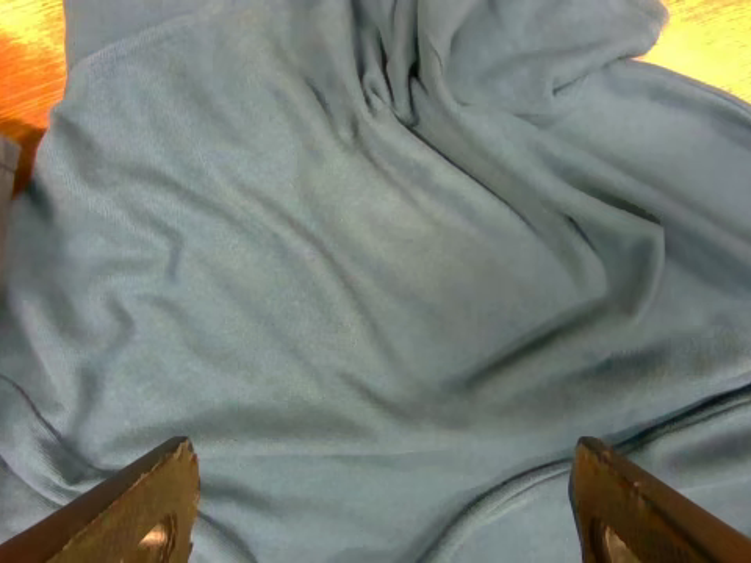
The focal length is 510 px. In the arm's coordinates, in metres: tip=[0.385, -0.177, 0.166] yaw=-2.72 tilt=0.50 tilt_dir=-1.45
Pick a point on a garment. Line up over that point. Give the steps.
Garment: pixel (416, 244)
Spot straight below the gripper: (333, 352)
Error right in the image ≈ 0.045 m
Error up in the image ≈ 0.058 m
Image right, in the arm's axes = (cos(yaw), sin(yaw)) = (cos(-2.72), sin(-2.72)) = (-0.912, -0.409)
Image up, in the arm's axes = (-sin(yaw), cos(yaw)) = (0.409, -0.912)
Move = error right × image right + error up × image up = 0.045 × (-0.912, -0.409) + 0.058 × (0.409, -0.912) = (-0.017, -0.071) m
Target = tip + move = (0.385, -0.177) + (-0.017, -0.071) = (0.368, -0.248) m
Length of the move = √((-0.017)² + (-0.071)²) = 0.073 m
Lined up already (within 0.02 m)? 0.073 ≥ 0.02, so no
